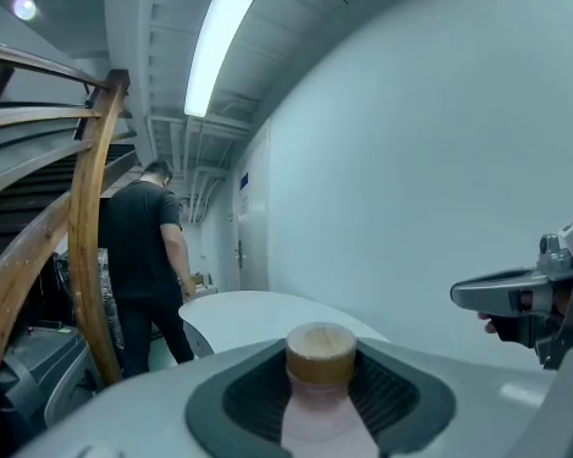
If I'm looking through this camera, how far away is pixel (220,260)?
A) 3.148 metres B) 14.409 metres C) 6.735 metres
A) 3.148 metres
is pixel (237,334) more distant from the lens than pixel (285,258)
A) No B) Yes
A) No
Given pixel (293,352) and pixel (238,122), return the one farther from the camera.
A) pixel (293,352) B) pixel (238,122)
B) pixel (238,122)
